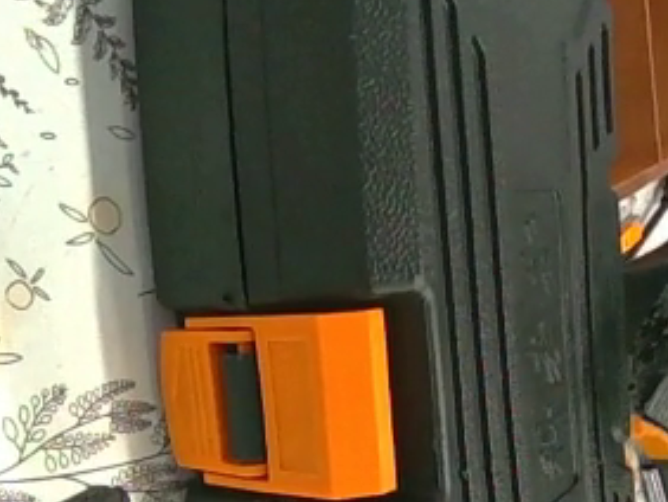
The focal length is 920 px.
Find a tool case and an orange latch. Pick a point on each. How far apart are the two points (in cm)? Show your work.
Tool case: pixel (373, 10), depth: about 17.5 cm
Orange latch: pixel (278, 401), depth: about 18.6 cm
Difference in the image plane: about 7.7 cm
Depth difference = 18.6 - 17.5 = 1.1 cm
Distance = sqrt(difference in the image plane^2 + depth difference^2) = sqrt(7.7^2 + 1.1^2) = 7.8 cm
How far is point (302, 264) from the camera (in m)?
0.183
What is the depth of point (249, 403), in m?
0.191
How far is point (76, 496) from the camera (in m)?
0.139
